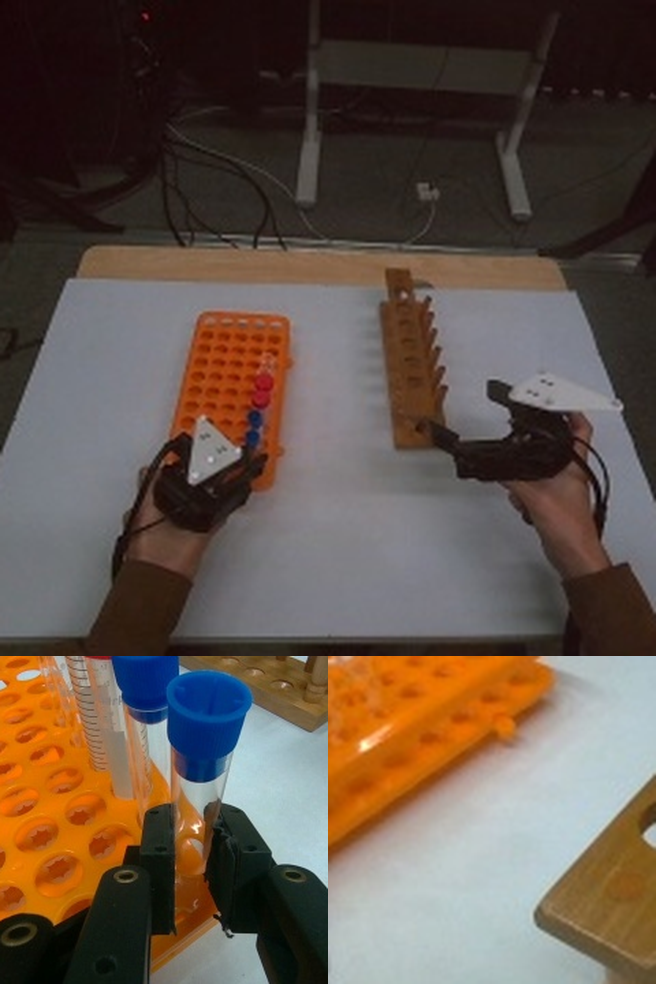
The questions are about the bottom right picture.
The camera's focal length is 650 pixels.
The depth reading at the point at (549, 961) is 25 centimeters.
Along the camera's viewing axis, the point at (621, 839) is 17 centimeters out.
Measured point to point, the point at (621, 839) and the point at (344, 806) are 17 centimeters apart.
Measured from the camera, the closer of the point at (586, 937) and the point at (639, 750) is the point at (586, 937).
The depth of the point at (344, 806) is 31 centimeters.
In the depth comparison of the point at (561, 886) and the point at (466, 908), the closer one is the point at (561, 886).
